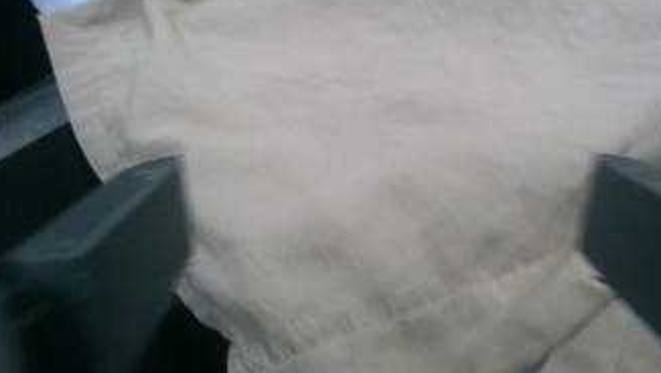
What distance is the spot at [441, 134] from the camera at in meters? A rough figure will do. 0.18
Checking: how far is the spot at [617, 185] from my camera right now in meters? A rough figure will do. 0.08
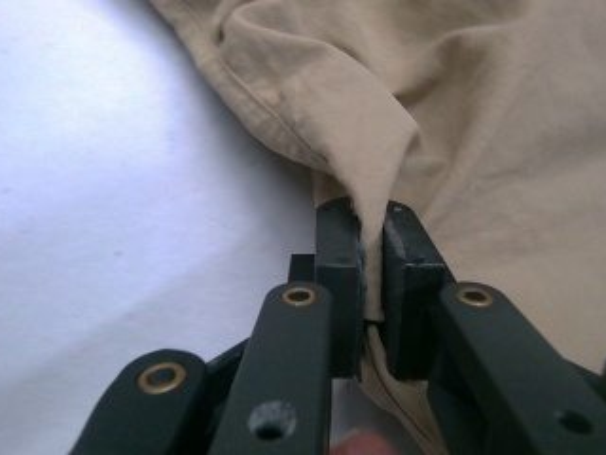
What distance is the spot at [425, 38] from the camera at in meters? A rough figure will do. 0.16
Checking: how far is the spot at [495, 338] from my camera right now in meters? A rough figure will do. 0.06
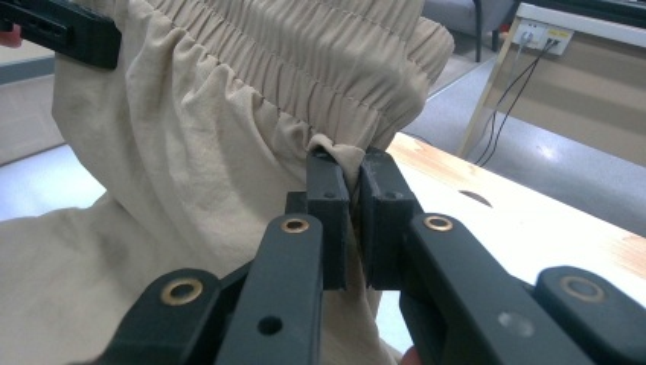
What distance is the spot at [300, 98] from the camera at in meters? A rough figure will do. 0.11
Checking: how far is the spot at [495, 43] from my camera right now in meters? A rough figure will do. 3.37
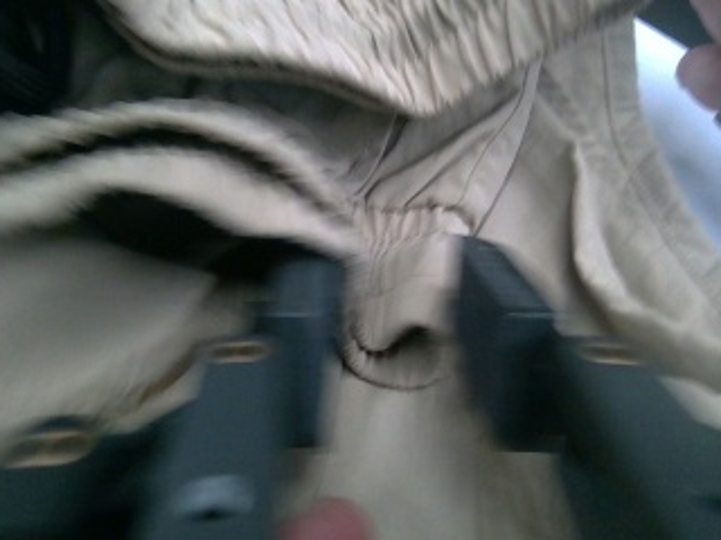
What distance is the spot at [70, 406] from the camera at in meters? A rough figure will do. 0.08
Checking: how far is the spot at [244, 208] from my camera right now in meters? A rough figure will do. 0.09
